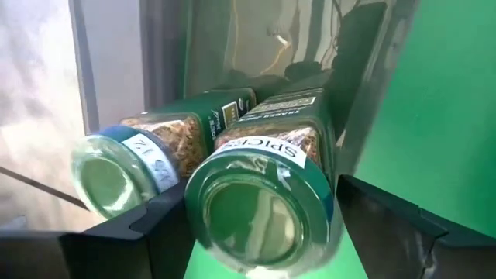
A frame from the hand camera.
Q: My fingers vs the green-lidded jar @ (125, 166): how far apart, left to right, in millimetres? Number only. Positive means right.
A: -52
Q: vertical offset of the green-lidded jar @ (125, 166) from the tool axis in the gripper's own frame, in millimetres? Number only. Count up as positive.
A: +19
